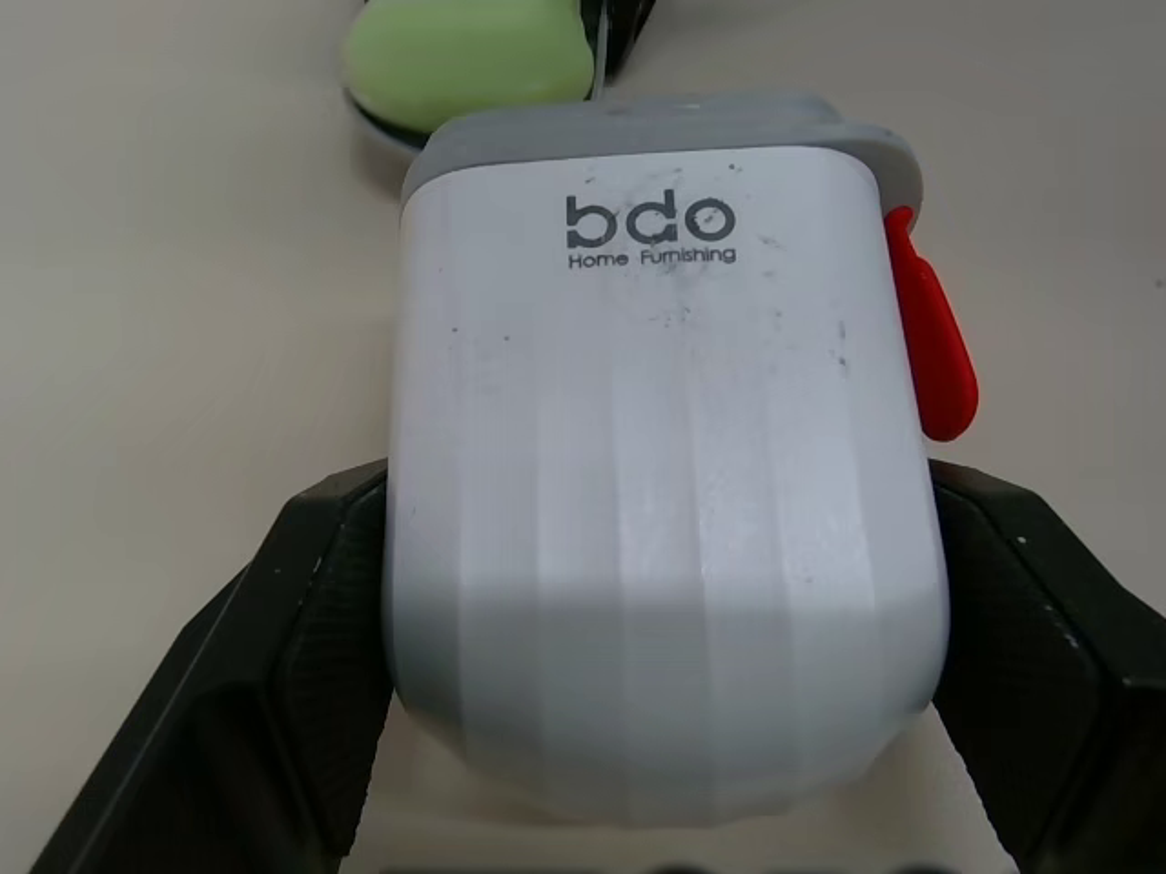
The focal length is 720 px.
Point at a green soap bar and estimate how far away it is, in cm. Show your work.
Location: (427, 62)
Endpoints: (345, 66), (593, 66)
Size in pixels = 593 - 345 = 248 px
Real size: about 4.9 cm
Distance from the camera = focal length * real size / size in pixels = 720 * 4.9 / 248 = 14.2 cm
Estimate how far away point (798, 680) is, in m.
0.07
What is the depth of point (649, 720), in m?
0.07
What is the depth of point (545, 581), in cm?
6.8
